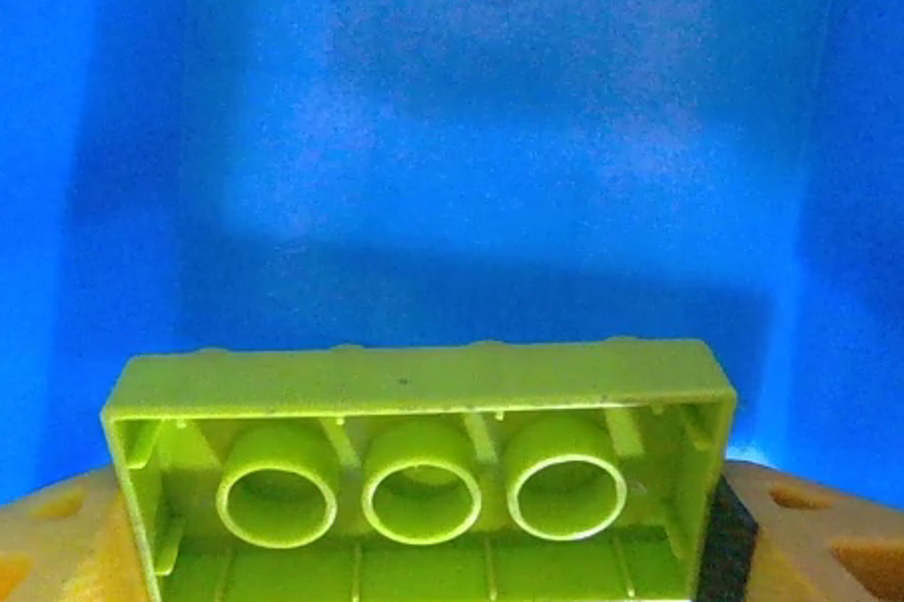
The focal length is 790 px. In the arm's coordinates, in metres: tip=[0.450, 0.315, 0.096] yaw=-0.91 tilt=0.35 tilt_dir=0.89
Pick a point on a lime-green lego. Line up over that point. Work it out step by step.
Lime-green lego: pixel (416, 479)
Where the gripper would land: (428, 511)
Offset right in the image ≈ -0.001 m
Offset up in the image ≈ 0.005 m
Image right, in the arm's axes = (cos(yaw), sin(yaw)) = (cos(-0.91), sin(-0.91)) = (0.614, -0.790)
Image up, in the arm's axes = (-sin(yaw), cos(yaw)) = (0.790, 0.614)
Move = offset right × image right + offset up × image up = -0.001 × (0.614, -0.790) + 0.005 × (0.790, 0.614) = (0.003, 0.004) m
Target = tip + move = (0.450, 0.315) + (0.003, 0.004) = (0.453, 0.319) m
Length of the move = √(0.003² + 0.004²) = 0.005 m
Lined up to begin with (within 0.02 m)? 0.005 < 0.02, so yes
